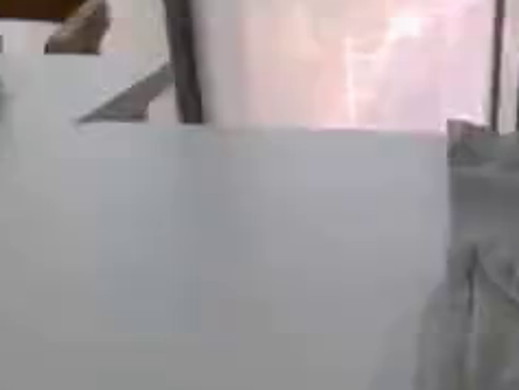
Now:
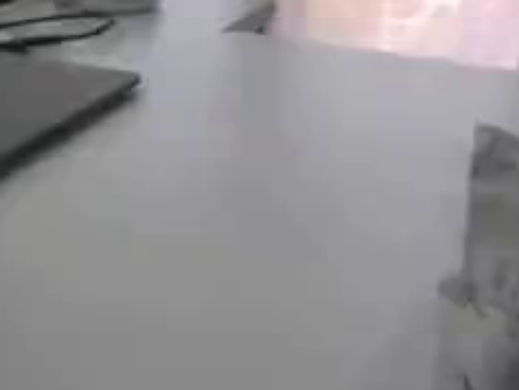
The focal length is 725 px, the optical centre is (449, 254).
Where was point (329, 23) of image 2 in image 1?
[272, 74]
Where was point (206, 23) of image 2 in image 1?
[58, 114]
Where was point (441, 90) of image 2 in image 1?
[374, 183]
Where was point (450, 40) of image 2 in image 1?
[406, 80]
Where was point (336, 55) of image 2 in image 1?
[229, 142]
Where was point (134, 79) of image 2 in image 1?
out of view
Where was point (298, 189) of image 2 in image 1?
out of view
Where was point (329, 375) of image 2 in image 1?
out of view
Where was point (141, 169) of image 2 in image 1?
out of view
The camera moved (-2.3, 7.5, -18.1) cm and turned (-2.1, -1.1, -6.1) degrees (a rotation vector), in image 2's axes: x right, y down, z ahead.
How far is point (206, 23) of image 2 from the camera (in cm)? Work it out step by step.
Match in image 1: (58, 114)
Lens distortion: small
With the camera's turn undone = (58, 114) rotated by (2.1, 1.1, 6.1) degrees = (91, 48)
Disparity in x = 91 - 206 = -115 px
Pixels from centre = 91 - 449 = -358 px
Depth = (focal length * move right - pixels from centre * move ahead) / disparity = (725 * (-2.3) - (-358) * (-18.1)) / (-115) = (-1667.5 - 6479.8) / (-115) = -8147.3 / (-115) = 70.8 cm
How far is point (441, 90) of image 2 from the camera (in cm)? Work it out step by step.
Match in image 1: (374, 183)
Lens distortion: small
With the camera's turn undone = (374, 183) rotated by (2.1, 1.1, 6.1) degrees = (397, 149)
Disparity in y = 149 - 90 = 59 px
Pixels from centre = 149 - 254 = -105 px
Depth = (focal length * move down - pixels from centre * move ahead) / disparity = (725 * 7.5 - (-105) * (-18.1)) / 59 = (5437.5 - 1900.5) / 59 = 3537 / 59 = 59.9 cm
